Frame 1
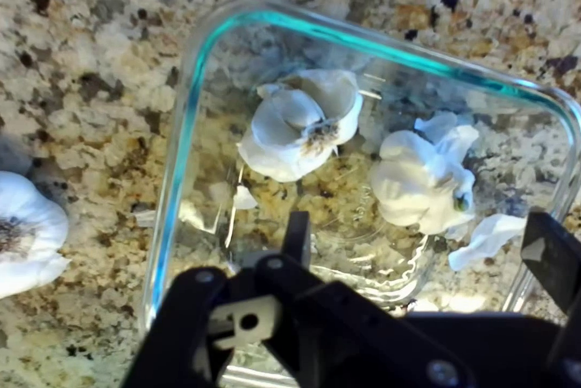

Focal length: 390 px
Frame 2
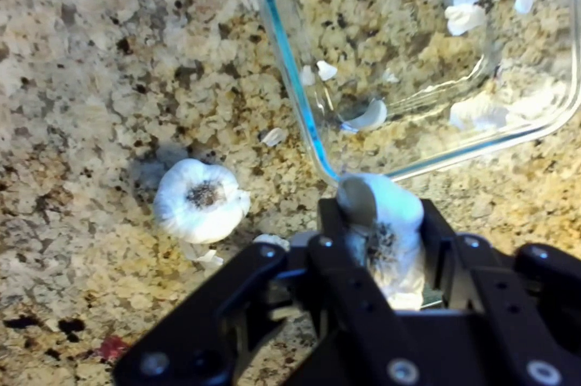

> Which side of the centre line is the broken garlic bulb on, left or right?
left
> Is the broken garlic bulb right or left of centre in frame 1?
right
